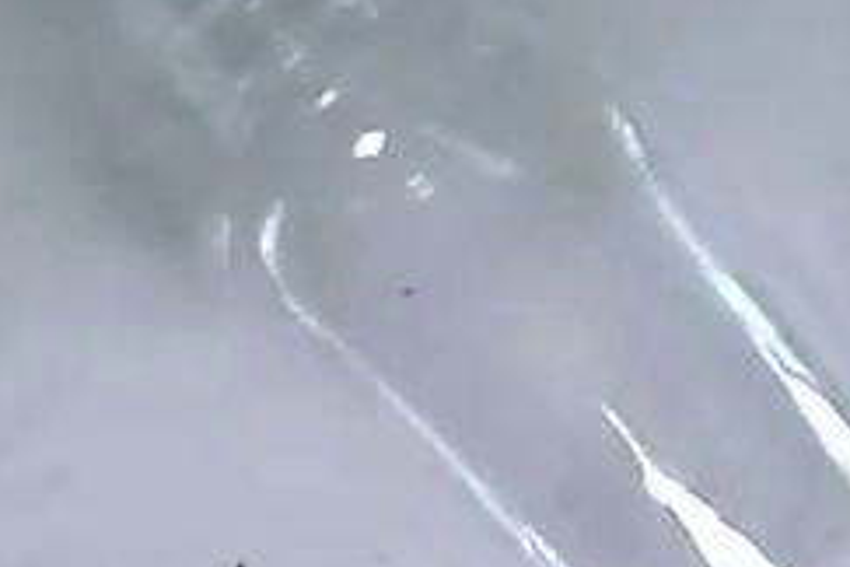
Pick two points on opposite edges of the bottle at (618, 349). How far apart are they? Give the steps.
Real size ≈ 3.9 cm
Edges: (463, 479), (721, 264)
Apparent size = sqrt((721 - 463)^2 + (479 - 264)^2) = 336 px
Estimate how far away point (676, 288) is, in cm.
17.8
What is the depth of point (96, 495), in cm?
15.2
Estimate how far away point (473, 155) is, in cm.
16.3
